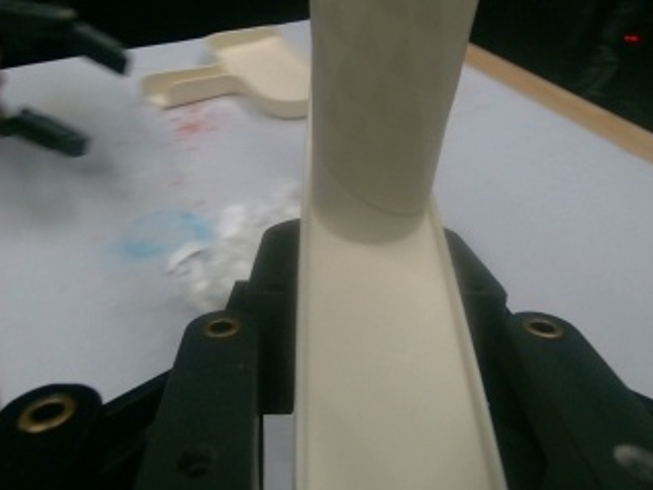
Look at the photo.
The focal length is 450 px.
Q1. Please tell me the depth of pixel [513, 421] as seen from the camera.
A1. Approximately 0.067 m

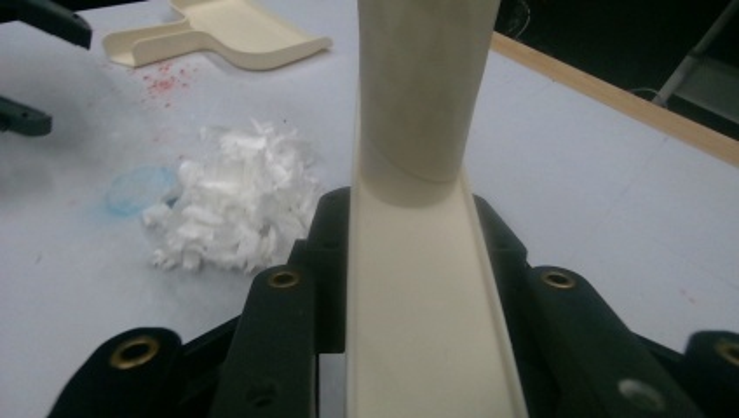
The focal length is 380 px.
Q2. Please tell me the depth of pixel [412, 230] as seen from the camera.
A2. Approximately 0.085 m

